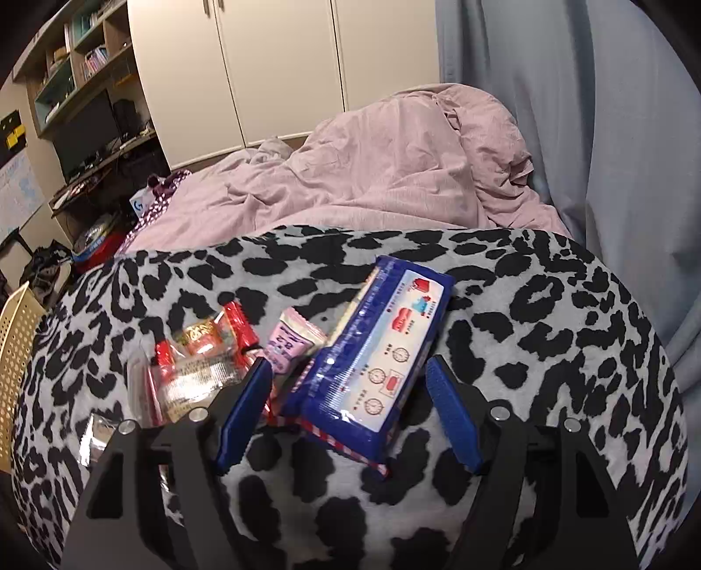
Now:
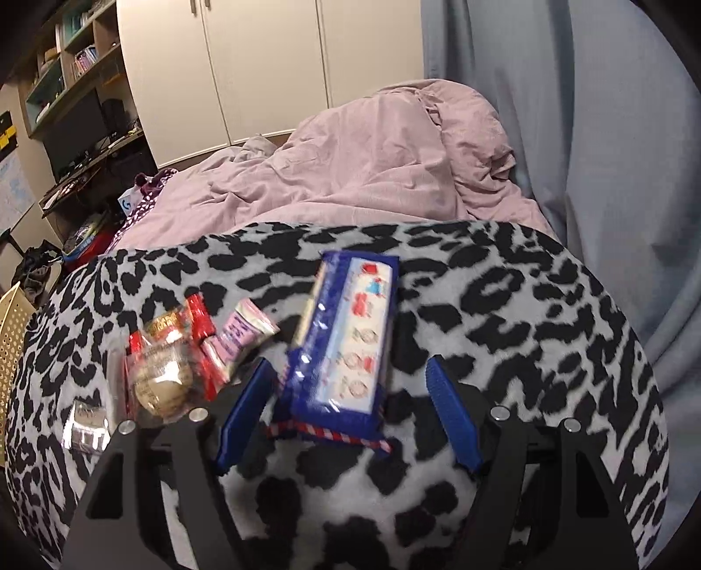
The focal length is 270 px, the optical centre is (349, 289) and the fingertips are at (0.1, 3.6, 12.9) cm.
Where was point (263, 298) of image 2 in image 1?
[309, 306]
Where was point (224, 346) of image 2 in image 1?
[271, 359]
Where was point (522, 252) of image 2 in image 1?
[559, 260]
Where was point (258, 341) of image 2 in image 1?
[308, 353]
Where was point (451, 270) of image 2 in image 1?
[499, 279]
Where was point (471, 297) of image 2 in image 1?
[519, 306]
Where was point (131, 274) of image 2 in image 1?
[154, 277]
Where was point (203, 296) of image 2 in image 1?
[240, 302]
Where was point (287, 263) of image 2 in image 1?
[332, 268]
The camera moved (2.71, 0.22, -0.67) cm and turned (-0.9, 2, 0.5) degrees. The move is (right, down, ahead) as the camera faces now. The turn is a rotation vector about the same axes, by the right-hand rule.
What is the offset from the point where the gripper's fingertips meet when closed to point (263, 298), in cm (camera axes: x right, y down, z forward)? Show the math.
In image 1: (309, 306)
Lens distortion: too large to triangulate
Estimated depth ≈ 17.3 cm
Right of the camera ≈ -5.8 cm
Down from the camera ≈ 0.6 cm
Offset = (right, down, depth) − fingertips = (-5.8, 0.6, 17.3) − (0.1, 3.6, 12.9) = (-5.9, -3.0, 4.4) cm
Between the fingers? no
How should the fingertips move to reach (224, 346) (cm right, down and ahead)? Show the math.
In image 1: (271, 359)
Lens distortion: too large to triangulate
Estimated depth ≈ 13.5 cm
Right of the camera ≈ -6.9 cm
Down from the camera ≈ 3.2 cm
Offset = (right, down, depth) − fingertips = (-6.9, 3.2, 13.5) − (0.1, 3.6, 12.9) = (-7.0, -0.4, 0.6) cm
Between the fingers? no
